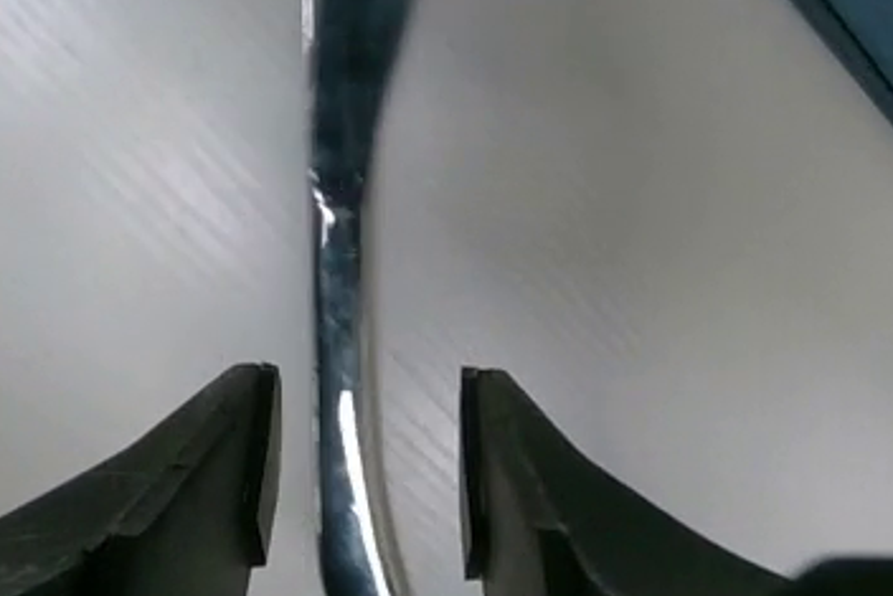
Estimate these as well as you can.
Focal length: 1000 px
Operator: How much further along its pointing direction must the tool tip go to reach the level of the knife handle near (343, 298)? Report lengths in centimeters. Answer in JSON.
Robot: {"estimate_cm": 4.9}
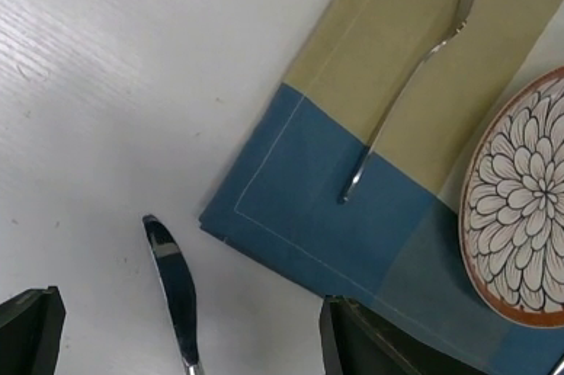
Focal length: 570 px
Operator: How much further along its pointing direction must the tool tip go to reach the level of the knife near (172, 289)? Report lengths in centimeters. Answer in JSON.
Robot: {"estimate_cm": 14.9}
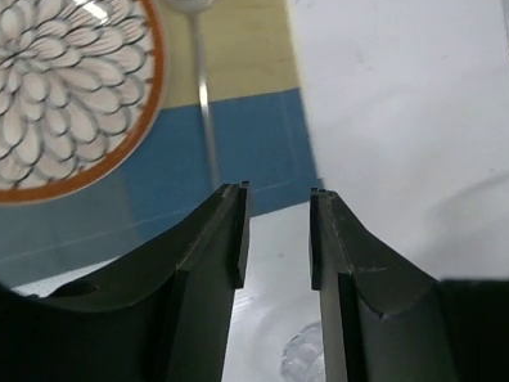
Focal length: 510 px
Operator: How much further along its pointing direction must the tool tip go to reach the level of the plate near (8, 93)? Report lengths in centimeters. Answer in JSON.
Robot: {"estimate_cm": 17.1}
